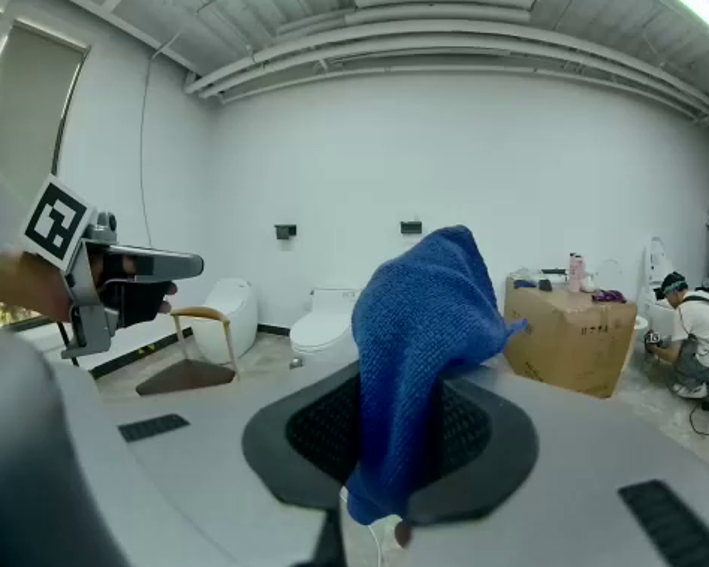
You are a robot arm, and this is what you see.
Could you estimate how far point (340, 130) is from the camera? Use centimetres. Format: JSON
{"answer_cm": 168.4}

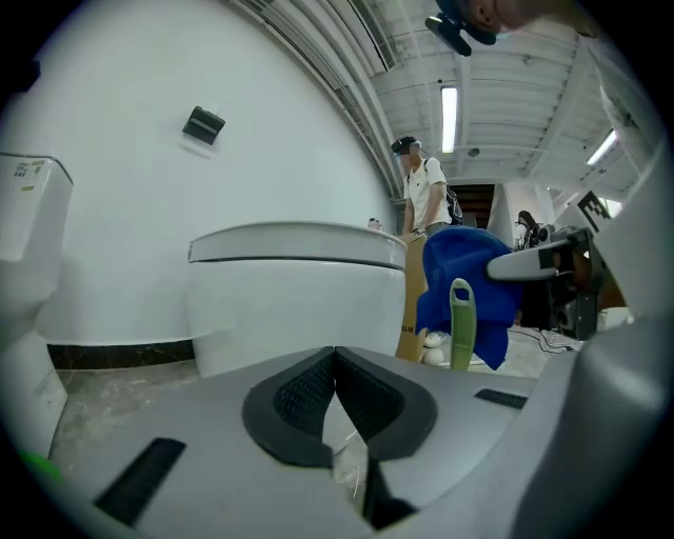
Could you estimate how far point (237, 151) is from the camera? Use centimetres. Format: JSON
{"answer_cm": 64.0}

